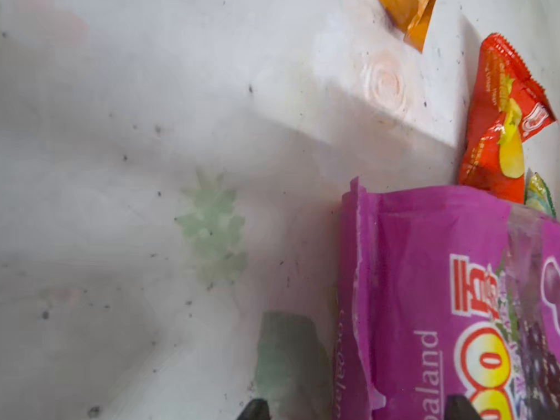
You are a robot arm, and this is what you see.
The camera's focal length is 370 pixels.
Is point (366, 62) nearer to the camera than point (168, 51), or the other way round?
Point (168, 51)
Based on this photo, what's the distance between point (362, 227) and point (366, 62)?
8 centimetres
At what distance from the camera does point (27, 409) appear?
10 centimetres
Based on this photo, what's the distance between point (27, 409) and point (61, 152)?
5 centimetres
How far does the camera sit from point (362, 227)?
12 centimetres
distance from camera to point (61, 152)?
10 centimetres
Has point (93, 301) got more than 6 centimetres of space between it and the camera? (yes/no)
Yes
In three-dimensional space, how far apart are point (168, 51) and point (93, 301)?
7 centimetres
